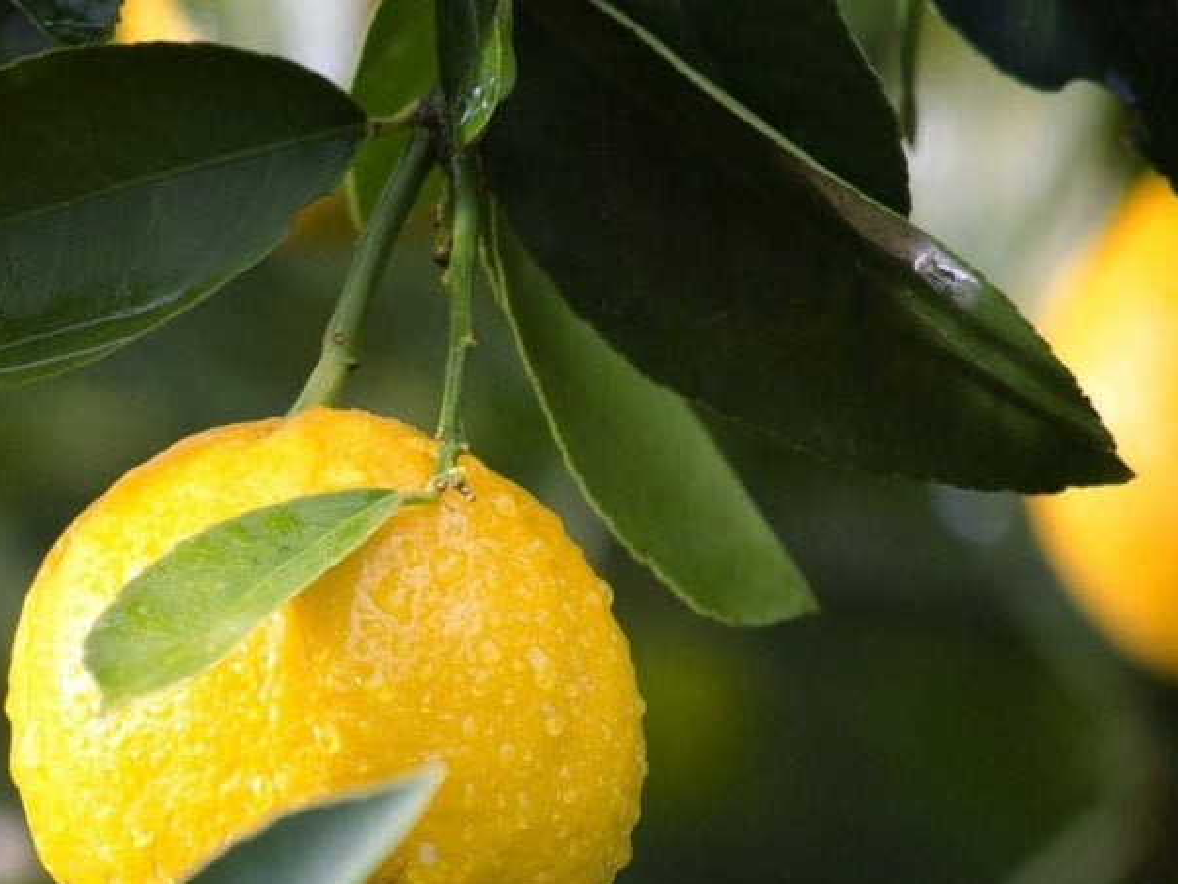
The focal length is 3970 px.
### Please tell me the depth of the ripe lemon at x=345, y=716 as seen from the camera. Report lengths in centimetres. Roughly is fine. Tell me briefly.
The depth of the ripe lemon at x=345, y=716 is 36 centimetres.

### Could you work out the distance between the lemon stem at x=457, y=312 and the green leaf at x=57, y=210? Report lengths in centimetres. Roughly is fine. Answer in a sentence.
The segment joining the lemon stem at x=457, y=312 and the green leaf at x=57, y=210 has a length of 4 centimetres.

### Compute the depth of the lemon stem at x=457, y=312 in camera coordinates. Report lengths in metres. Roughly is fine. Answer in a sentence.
Looking through the camera, the lemon stem at x=457, y=312 is about 0.37 metres away.

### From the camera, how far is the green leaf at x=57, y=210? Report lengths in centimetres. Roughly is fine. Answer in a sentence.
The estimated depth of the green leaf at x=57, y=210 from the camera is 37 centimetres.

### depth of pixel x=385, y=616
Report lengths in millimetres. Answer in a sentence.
Seen from the camera, pixel x=385, y=616 lies at a depth of 358 millimetres.

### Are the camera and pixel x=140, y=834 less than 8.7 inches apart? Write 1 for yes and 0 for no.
0

